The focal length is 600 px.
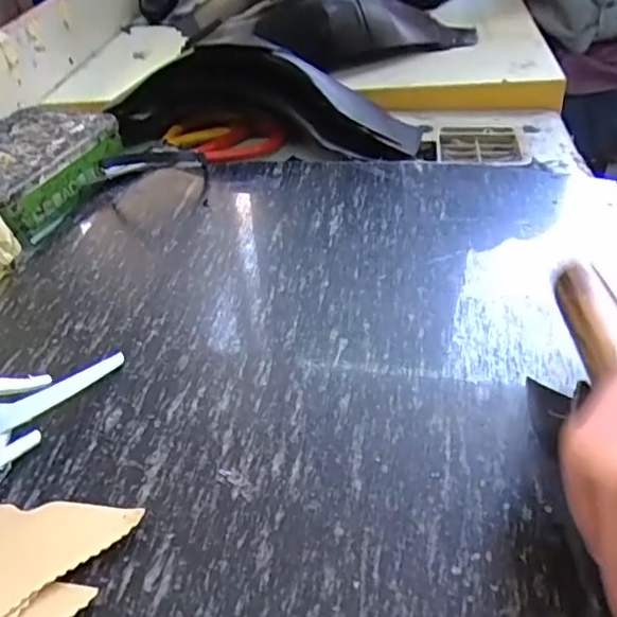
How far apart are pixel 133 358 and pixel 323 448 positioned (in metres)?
0.12

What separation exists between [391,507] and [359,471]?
0.02 meters

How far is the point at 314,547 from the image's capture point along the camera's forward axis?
0.767ft

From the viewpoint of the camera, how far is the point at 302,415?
28.4 centimetres

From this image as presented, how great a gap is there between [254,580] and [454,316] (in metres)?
0.17

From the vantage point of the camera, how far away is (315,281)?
0.36m

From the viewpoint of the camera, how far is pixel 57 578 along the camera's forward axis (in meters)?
0.23

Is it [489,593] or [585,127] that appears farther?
[585,127]

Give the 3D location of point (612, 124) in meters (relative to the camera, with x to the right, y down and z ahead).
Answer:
(0.524, -0.317, 1.032)

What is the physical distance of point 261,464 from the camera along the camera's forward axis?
264mm

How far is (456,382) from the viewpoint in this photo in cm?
29.3

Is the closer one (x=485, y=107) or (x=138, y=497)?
(x=138, y=497)

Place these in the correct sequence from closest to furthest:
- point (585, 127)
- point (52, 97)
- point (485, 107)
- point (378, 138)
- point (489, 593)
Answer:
point (489, 593)
point (378, 138)
point (485, 107)
point (52, 97)
point (585, 127)

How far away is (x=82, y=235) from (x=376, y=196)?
21.3cm

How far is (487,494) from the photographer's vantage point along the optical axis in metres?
0.25

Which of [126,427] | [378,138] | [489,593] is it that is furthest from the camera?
[378,138]

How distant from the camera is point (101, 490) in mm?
260

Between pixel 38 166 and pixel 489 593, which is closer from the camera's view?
pixel 489 593

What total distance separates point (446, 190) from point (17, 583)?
356mm

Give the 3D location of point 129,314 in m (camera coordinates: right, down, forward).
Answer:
(-0.105, 0.003, 0.351)

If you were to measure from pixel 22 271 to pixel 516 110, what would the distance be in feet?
1.53

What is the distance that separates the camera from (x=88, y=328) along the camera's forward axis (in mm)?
344

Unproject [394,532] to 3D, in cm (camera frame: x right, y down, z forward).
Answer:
(3.4, 8.8, 23.6)
